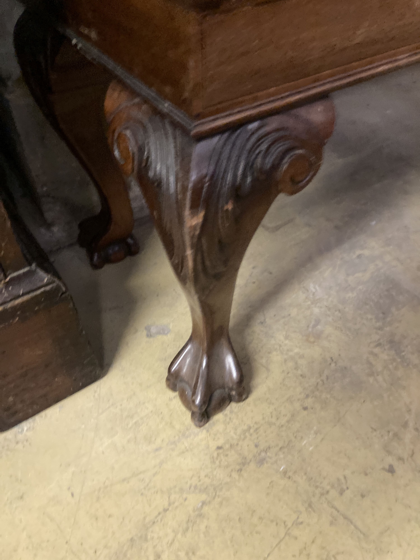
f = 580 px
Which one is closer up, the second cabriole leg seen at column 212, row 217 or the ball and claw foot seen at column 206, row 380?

the second cabriole leg

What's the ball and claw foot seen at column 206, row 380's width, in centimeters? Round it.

10 centimeters

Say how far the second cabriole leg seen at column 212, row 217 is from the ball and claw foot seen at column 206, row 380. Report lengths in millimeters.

296 millimeters

